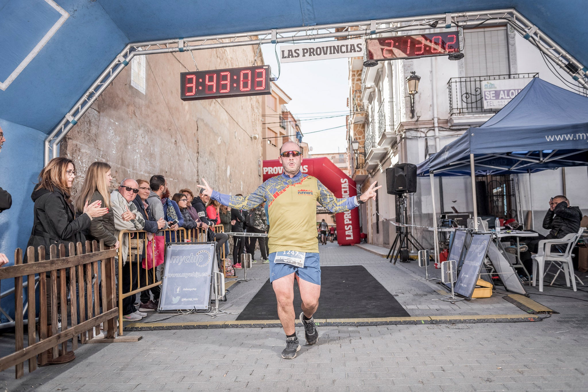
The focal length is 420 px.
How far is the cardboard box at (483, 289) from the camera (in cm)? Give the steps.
Opposite edges: (472, 292), (492, 292)
Physical size ≈ 29.9 cm
Size in the image = 492 − 472 = 20 px
Distance = focal length × physical size ÷ size in the image = 420 × 29.9 ÷ 20 = 627.9 cm
